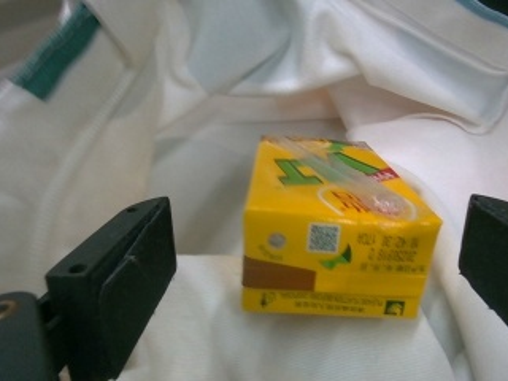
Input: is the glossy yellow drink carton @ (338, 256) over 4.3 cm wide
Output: Yes
